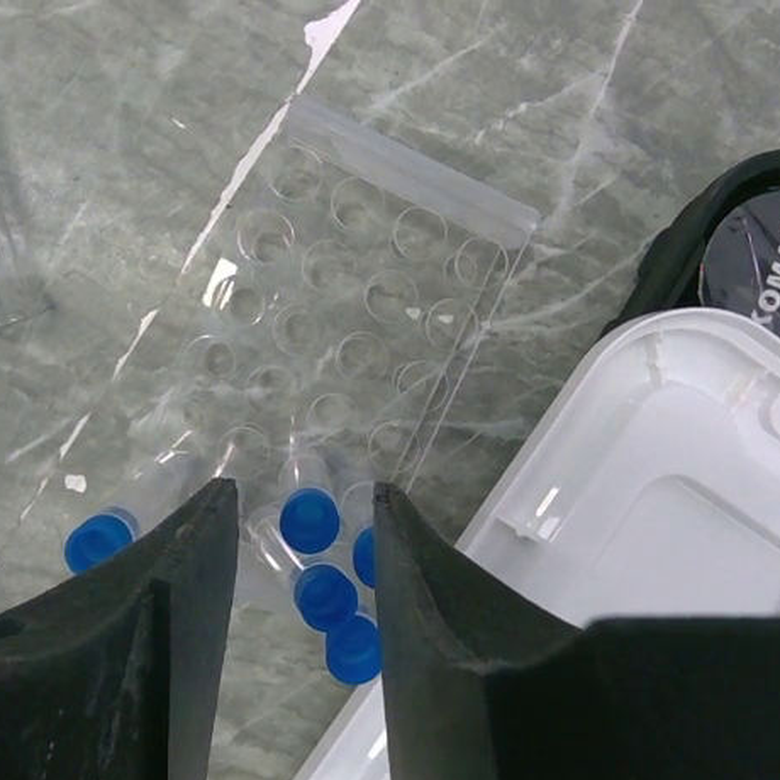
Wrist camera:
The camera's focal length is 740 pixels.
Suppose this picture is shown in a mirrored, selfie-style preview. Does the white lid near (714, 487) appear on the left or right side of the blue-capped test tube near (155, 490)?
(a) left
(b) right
a
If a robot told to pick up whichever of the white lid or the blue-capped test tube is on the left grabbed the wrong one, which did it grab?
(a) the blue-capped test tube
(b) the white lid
b
